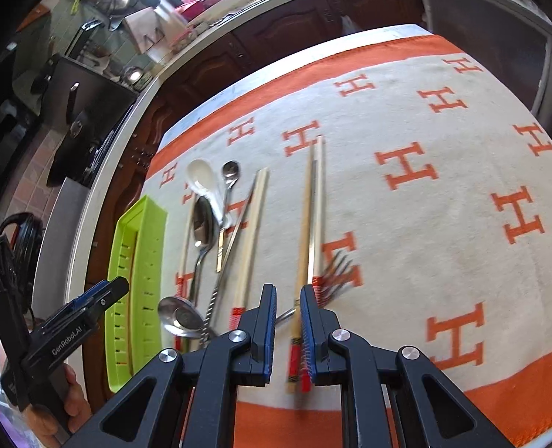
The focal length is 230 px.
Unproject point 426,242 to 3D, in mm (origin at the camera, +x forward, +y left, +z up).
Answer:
(143, -113, -12)

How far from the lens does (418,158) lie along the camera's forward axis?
16.9 cm

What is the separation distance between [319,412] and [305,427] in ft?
0.066

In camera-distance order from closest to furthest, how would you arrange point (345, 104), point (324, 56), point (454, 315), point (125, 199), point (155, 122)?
point (454, 315), point (345, 104), point (324, 56), point (125, 199), point (155, 122)

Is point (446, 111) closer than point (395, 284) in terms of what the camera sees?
No

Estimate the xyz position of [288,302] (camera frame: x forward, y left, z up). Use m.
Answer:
(0.182, -0.010, -0.066)

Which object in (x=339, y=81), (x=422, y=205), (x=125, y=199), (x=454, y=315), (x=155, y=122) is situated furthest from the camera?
(x=155, y=122)

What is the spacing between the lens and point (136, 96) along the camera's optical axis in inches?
27.80

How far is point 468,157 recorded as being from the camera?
143 mm

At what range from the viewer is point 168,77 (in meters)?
0.721

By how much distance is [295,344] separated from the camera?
15.5 centimetres

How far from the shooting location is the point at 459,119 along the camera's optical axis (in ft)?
0.517

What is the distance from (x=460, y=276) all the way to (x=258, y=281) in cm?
17.2

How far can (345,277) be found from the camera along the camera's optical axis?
0.545ft

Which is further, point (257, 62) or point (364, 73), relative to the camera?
point (257, 62)

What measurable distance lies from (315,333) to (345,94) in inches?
10.94

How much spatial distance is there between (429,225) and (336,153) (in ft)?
0.383

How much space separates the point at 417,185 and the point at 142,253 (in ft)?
1.076

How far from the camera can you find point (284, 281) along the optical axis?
191mm

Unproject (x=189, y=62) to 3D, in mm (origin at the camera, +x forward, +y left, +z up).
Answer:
(688, 352, 652)

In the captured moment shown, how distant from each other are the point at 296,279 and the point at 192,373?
132 mm

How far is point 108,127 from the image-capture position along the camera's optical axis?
0.767 meters

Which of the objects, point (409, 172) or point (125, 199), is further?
point (125, 199)
